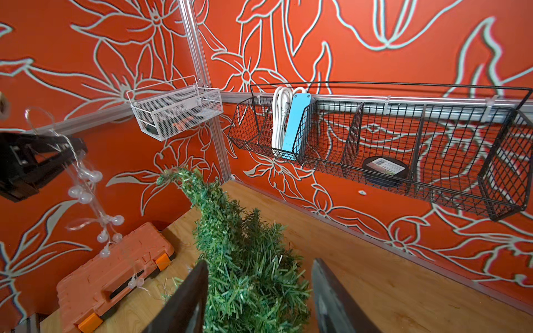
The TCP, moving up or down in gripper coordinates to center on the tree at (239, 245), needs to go 9.7 centimeters down.
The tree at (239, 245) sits 14.0 centimeters from the gripper's fingertips.
